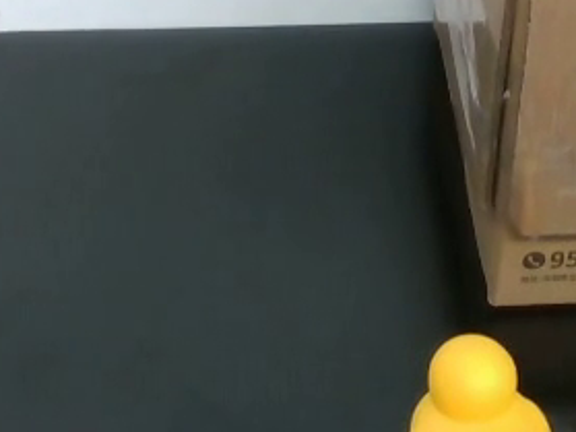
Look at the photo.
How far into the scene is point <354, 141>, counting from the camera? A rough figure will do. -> roughly 0.58 metres
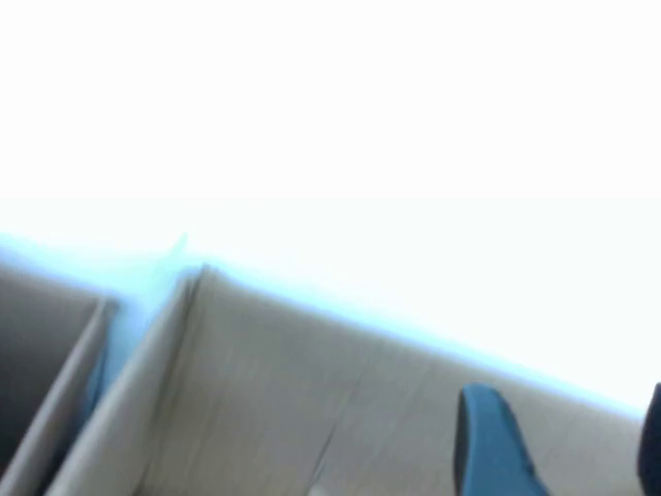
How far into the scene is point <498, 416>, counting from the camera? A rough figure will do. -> roughly 0.10 metres
